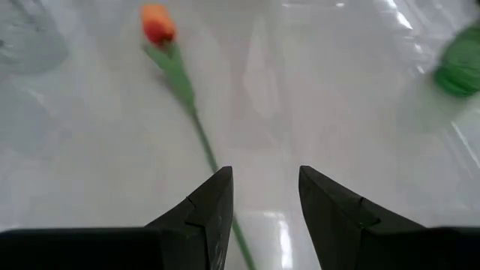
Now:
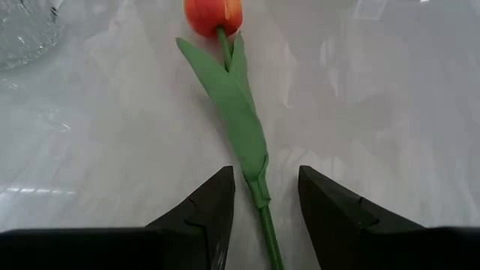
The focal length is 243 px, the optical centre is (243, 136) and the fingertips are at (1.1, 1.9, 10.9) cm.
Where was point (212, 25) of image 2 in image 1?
[159, 37]
